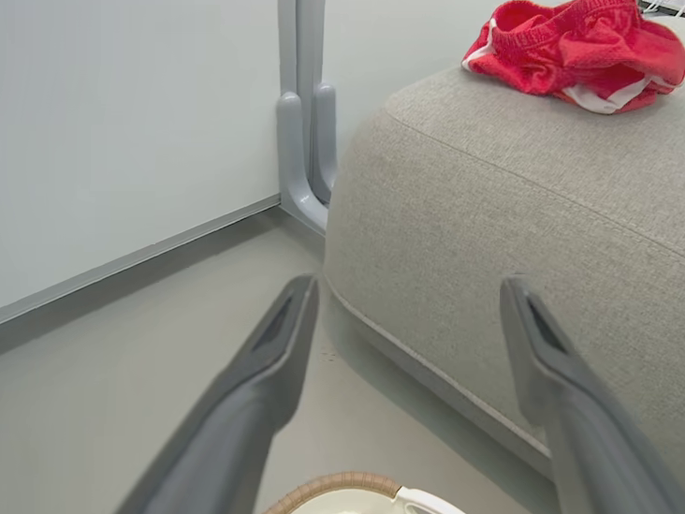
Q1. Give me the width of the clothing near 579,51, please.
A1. It's about 8.9 centimetres across.

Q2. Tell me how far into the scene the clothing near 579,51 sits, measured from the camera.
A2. Roughly 36.1 centimetres.

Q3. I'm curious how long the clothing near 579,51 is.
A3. around 18.3 centimetres

